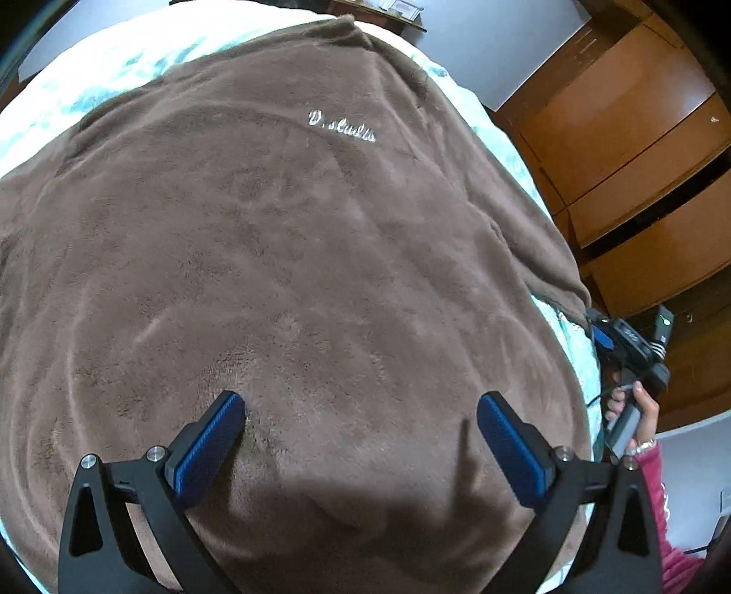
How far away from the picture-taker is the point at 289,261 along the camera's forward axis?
166 mm

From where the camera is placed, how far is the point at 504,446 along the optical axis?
92 mm

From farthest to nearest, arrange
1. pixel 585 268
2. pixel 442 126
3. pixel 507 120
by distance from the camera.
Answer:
pixel 507 120 → pixel 585 268 → pixel 442 126

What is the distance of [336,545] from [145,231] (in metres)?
0.22

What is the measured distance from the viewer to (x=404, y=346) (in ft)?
0.55

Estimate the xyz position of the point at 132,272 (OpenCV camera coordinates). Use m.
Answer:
(-0.139, -0.021, 0.128)

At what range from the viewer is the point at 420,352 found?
0.554 ft

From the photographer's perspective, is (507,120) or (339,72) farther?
(507,120)

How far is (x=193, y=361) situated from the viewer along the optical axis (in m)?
0.12

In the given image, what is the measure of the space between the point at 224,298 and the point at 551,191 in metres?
2.12

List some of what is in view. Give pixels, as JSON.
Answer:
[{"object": "wooden wardrobe", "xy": [640, 151]}]

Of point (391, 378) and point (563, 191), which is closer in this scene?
point (391, 378)

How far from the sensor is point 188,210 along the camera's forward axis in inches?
6.03

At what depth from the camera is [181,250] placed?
142 millimetres

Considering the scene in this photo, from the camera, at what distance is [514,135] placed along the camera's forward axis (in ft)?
5.70

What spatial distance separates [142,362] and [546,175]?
2.24 m

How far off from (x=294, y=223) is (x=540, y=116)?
2.36 metres

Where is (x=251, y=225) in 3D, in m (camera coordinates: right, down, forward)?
(-0.069, -0.052, 0.164)
